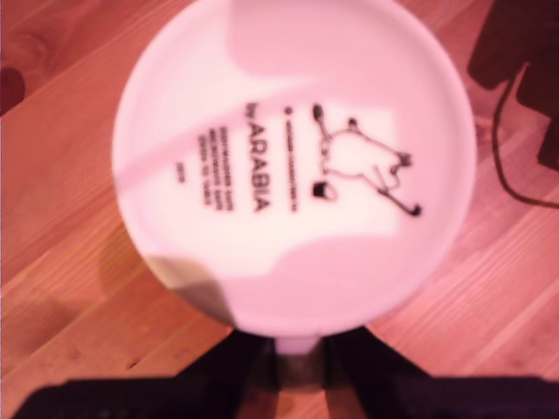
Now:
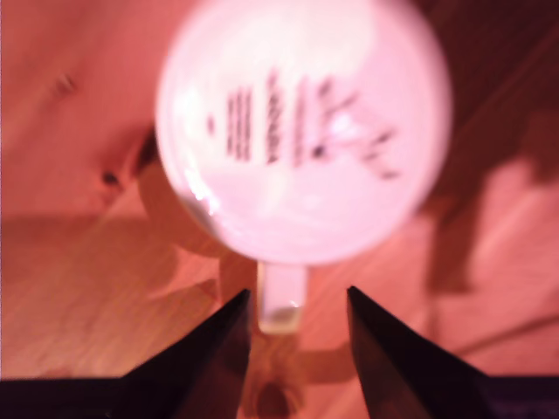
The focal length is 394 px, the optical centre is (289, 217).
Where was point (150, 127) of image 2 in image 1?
hidden
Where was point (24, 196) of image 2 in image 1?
hidden
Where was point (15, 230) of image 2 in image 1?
hidden
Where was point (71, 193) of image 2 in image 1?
hidden
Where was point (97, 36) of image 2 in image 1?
hidden
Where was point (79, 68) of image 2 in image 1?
hidden
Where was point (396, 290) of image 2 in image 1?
[477, 318]
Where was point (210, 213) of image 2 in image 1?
moved
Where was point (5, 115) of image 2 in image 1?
hidden
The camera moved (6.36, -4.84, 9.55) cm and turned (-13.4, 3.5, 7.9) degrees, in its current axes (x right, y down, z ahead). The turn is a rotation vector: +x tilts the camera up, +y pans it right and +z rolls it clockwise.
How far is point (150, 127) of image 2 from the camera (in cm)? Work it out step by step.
Match in image 1: hidden, so can't triangulate
Depth ≈ 16.8 cm
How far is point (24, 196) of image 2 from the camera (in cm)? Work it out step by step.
Match in image 1: hidden, so can't triangulate
Depth ≈ 16.7 cm
